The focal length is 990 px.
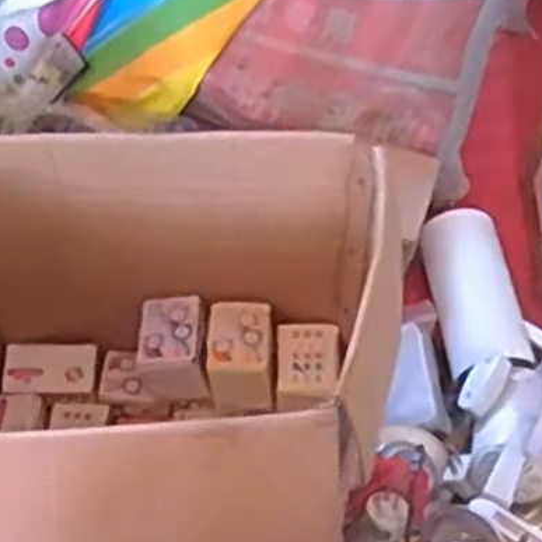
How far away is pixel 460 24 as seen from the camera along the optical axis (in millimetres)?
1057

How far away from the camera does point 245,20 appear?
1.062m

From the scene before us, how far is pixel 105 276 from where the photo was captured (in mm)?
814

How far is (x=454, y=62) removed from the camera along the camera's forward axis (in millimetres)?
1056

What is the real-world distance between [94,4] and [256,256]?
43.0 centimetres

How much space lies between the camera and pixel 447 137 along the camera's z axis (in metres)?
1.072

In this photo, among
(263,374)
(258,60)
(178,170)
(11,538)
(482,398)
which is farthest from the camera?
(258,60)

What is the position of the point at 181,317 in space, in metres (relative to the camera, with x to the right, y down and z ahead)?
(-0.077, 0.040, 0.847)

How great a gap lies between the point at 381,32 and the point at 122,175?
44.4cm

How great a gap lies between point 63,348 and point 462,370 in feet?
1.238

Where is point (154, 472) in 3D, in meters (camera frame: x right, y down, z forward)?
(-0.065, 0.112, 0.551)

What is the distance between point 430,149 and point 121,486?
61.3 cm

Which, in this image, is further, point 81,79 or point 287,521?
point 81,79

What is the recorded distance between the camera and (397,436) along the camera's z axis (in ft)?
3.040

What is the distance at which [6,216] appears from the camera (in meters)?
0.726

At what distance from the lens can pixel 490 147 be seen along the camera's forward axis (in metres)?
1.224

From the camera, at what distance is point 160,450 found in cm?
55.1

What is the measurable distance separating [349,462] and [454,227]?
50.4cm

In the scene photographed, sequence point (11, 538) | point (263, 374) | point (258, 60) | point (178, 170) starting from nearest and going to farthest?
1. point (11, 538)
2. point (178, 170)
3. point (263, 374)
4. point (258, 60)

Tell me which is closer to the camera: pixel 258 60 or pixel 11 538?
pixel 11 538

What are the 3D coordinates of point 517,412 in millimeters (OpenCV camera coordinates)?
(213, 123, 894)

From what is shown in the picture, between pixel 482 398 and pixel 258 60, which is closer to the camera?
pixel 482 398

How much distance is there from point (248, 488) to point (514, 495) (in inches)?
14.59
